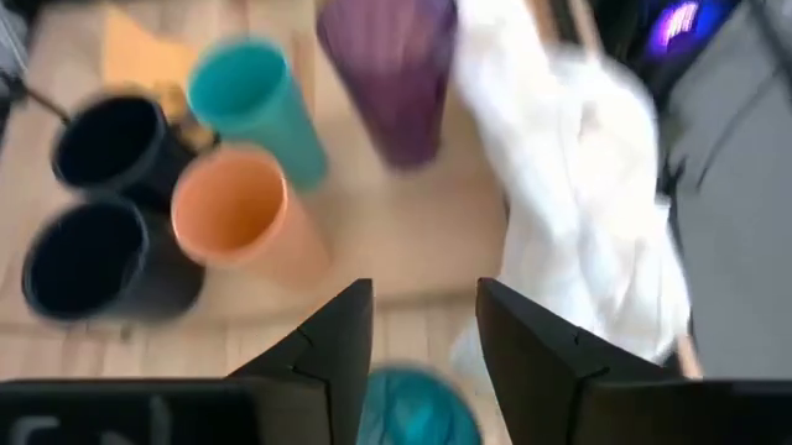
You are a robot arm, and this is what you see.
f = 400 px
Q: Which way should the orange cup at pixel column 243, row 226 slide to reach the farther side edge of the photo, left or right?
A: Right
Q: Which direction in the picture, right or left, would the teal cup at pixel column 243, row 92 travel if it were pushed directly away from the gripper?
A: Left
Q: Which direction, left or right as seen in the image, should the teal cup at pixel column 243, row 92 be nudged to get it farther from the purple tumbler?
A: Left
Q: Camera's-eye view: which sideways move, right or left, would carry the gripper clear of the orange cup at pixel column 243, row 226?
A: Right
